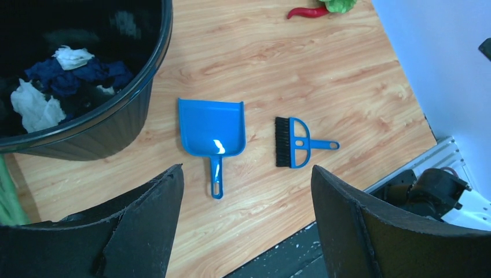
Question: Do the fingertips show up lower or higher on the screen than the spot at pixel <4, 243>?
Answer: In the frame, the fingertips appear higher than the spot at pixel <4, 243>.

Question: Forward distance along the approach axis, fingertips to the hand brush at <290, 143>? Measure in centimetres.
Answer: Something like 24.4 centimetres.

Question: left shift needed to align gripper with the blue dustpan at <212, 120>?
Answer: yes

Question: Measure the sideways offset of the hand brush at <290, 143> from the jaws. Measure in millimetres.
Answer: Just about 85 millimetres to the right.

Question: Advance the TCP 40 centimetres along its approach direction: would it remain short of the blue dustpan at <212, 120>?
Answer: no

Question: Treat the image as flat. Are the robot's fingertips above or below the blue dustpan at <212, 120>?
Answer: In the image, the robot's fingertips are below the blue dustpan at <212, 120>.

